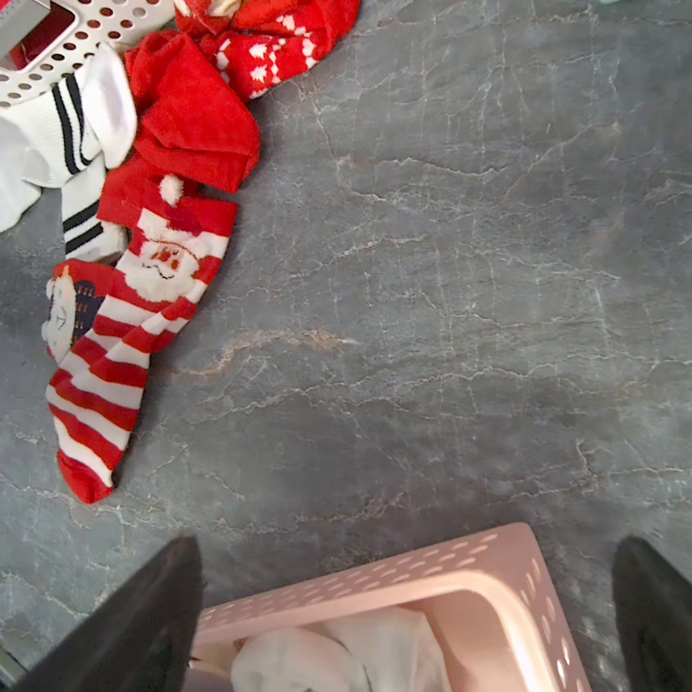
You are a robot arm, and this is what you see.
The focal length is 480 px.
Could a small leftward step, from the camera's view, help line the gripper up with the striped Santa sock seen at <180, 226>?
yes
Which of right or left would make the claim 'the striped Santa sock seen at <180, 226> isn't on the gripper's ___' the truth, judging by the camera view?
right
